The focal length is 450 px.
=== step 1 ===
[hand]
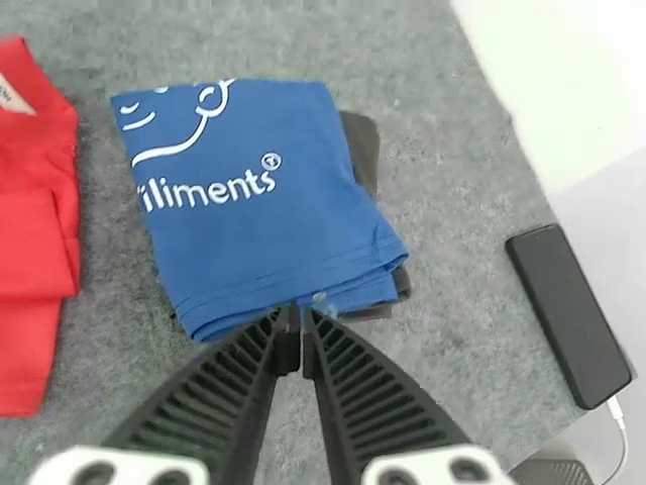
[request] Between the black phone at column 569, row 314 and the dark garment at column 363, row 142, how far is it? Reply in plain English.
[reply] I'd say 10.1 inches.
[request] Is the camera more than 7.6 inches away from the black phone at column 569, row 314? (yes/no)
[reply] yes
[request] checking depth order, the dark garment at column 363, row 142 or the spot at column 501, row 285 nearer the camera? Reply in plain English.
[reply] The nearer one is the dark garment at column 363, row 142.
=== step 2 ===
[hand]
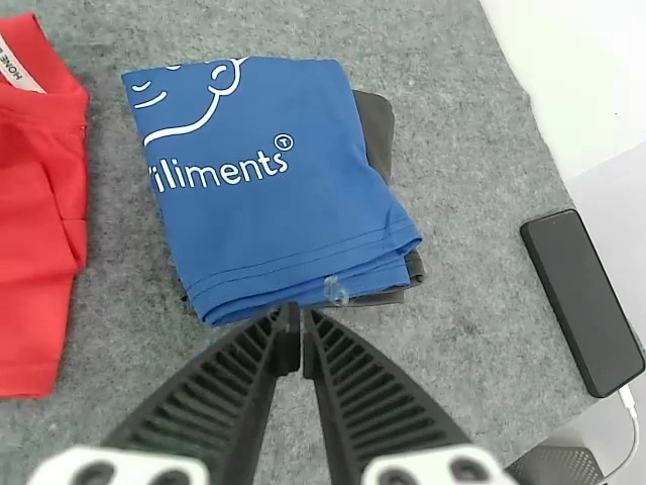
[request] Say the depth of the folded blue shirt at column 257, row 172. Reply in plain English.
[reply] 11.3 inches, roughly.
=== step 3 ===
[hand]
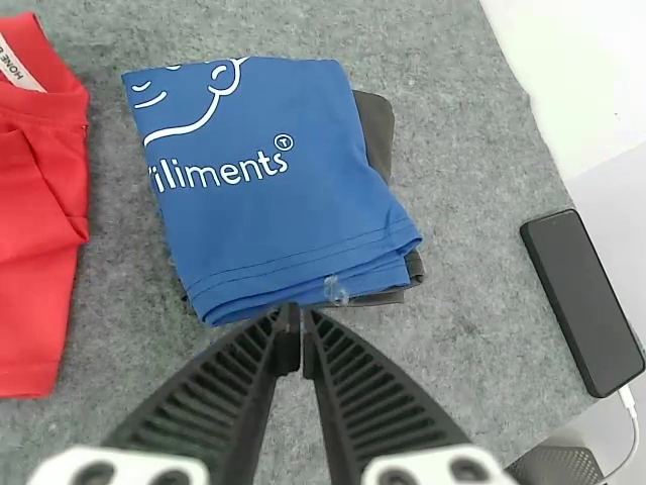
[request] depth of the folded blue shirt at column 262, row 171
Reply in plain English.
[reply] Roughly 11.3 inches.
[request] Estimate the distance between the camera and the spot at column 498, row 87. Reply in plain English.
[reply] Close to 18.8 inches.
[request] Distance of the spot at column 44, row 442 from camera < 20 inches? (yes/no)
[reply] yes
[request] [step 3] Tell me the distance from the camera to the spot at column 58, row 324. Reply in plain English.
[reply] 9.1 inches.
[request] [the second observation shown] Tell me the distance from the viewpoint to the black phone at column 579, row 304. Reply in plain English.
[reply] It's roughly 16.3 inches from the lens.
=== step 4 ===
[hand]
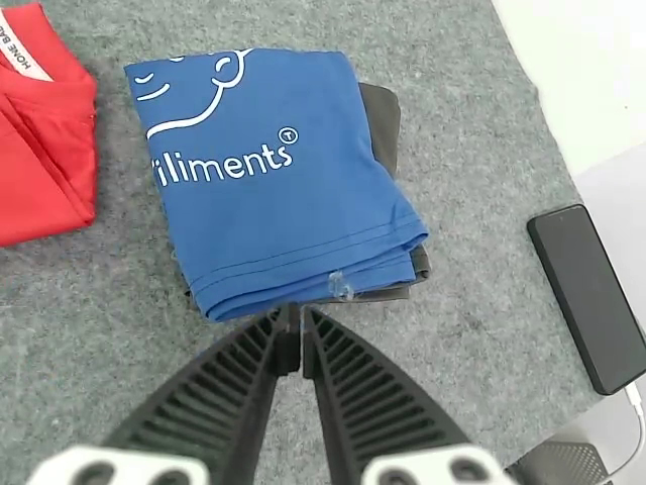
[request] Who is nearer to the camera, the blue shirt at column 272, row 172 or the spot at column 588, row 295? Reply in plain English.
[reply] The blue shirt at column 272, row 172 is nearer.
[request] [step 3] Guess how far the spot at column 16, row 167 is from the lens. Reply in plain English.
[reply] Roughly 9.3 inches from the viewpoint.
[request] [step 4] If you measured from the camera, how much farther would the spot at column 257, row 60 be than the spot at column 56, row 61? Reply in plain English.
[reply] The gap is 2.1 inches.
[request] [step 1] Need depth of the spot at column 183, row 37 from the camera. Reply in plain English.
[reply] It's roughly 13.6 inches from the lens.
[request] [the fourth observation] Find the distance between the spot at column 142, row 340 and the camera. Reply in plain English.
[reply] I'd estimate 10.0 inches.
